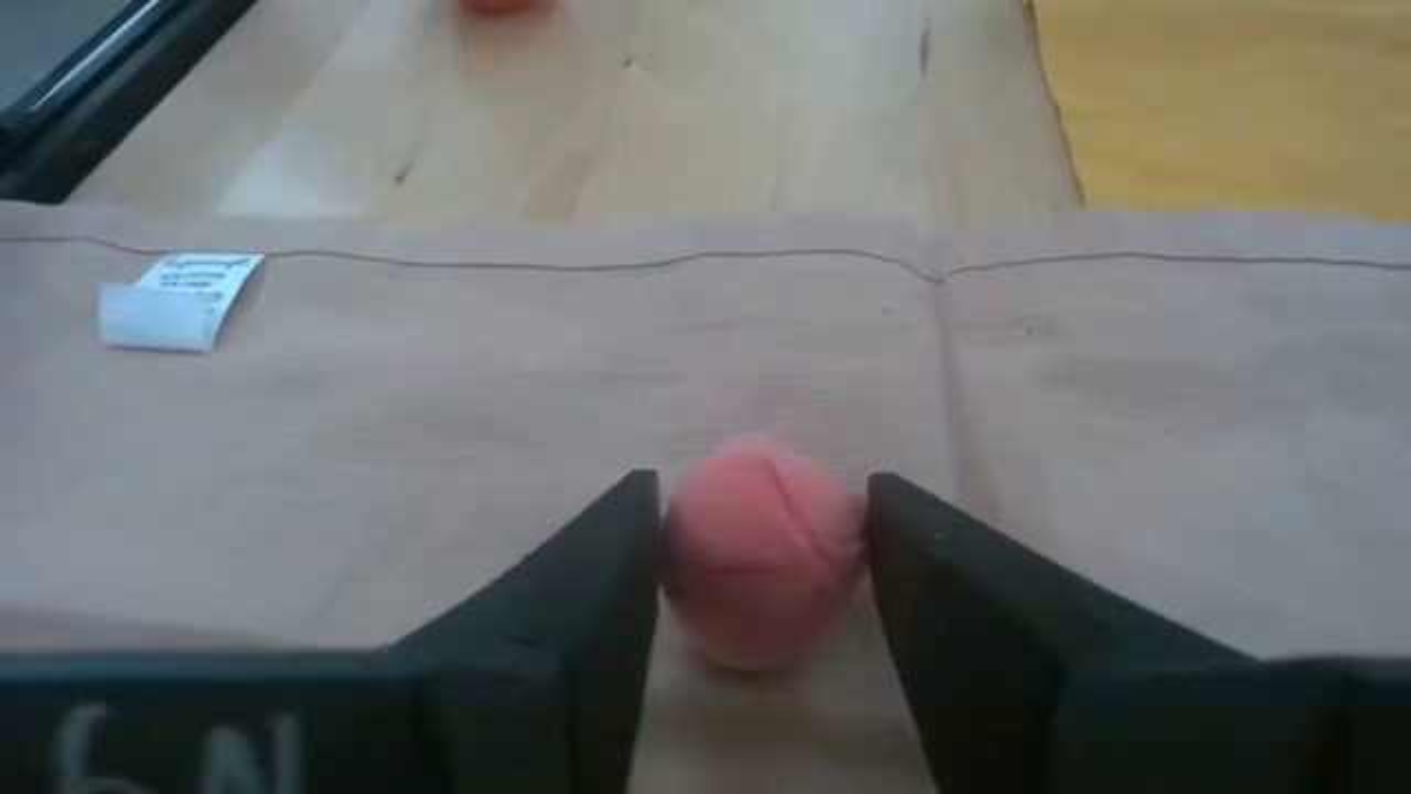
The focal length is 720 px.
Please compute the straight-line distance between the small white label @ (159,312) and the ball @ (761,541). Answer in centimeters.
~14.8 cm
